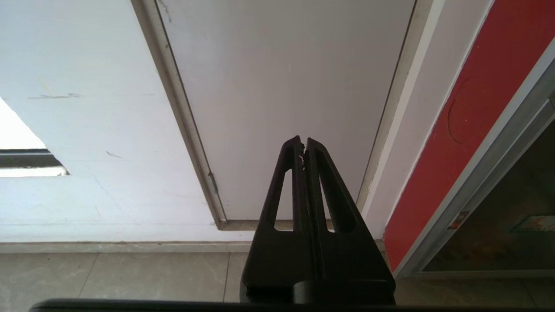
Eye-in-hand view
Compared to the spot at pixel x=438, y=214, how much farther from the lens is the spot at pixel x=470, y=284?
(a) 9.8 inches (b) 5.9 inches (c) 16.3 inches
(c) 16.3 inches
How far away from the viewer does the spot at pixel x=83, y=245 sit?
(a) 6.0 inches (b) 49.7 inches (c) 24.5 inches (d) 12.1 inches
(b) 49.7 inches
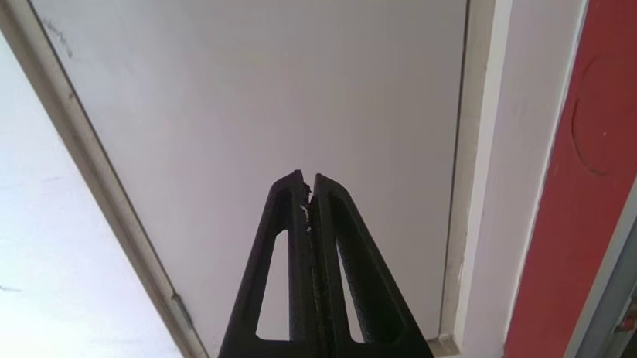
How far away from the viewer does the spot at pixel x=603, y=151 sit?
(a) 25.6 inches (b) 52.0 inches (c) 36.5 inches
(a) 25.6 inches
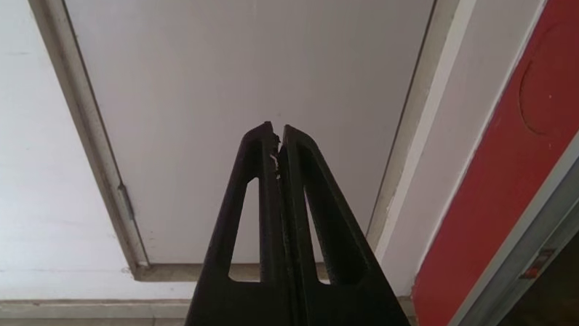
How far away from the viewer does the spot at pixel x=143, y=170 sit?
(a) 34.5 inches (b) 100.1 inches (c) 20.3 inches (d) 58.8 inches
(a) 34.5 inches
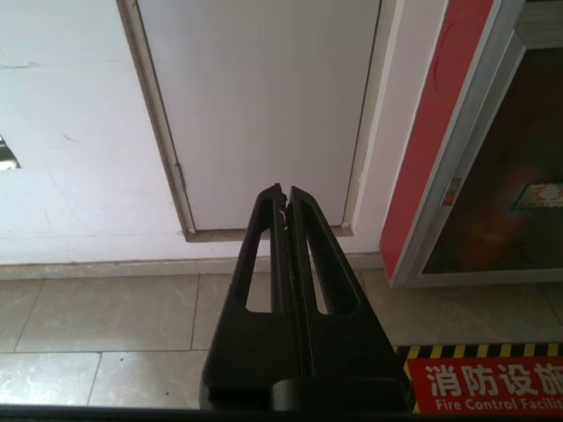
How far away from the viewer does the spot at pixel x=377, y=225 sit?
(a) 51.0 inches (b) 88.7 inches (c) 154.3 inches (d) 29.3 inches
(a) 51.0 inches
